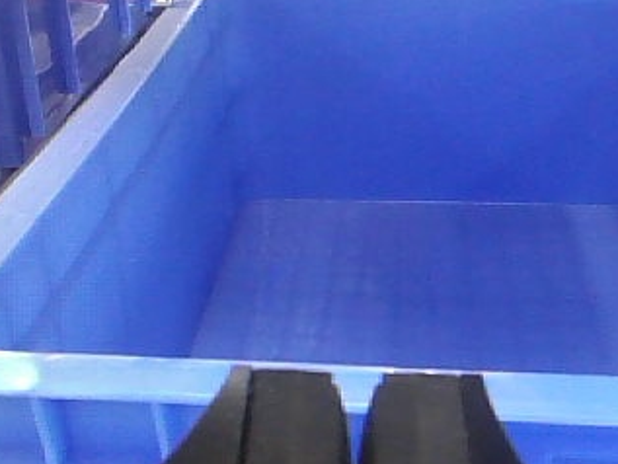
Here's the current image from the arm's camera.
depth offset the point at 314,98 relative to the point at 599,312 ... 10.1 centimeters
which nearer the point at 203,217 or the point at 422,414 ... the point at 422,414
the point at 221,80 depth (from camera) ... 56.9 centimeters
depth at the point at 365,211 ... 62.6 centimeters
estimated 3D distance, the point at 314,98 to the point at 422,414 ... 51.3 centimeters
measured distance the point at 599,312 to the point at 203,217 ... 21.9 centimeters
